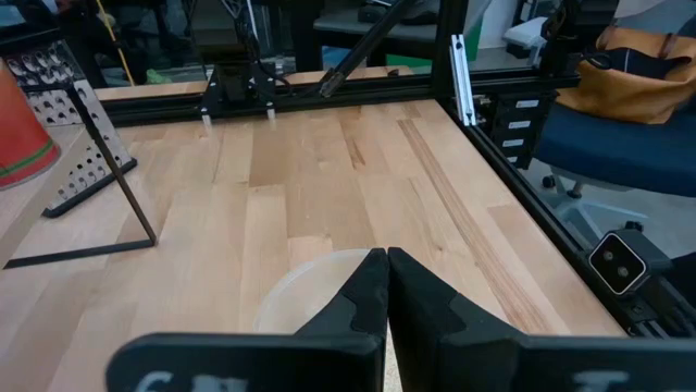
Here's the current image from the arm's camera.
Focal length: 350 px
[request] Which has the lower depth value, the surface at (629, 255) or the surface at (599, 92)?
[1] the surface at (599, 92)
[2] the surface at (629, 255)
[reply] [2]
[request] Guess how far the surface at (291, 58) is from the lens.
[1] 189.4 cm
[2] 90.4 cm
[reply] [2]
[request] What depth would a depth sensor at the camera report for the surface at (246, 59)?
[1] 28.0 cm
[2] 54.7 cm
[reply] [2]
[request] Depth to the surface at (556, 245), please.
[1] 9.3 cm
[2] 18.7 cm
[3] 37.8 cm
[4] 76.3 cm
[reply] [3]
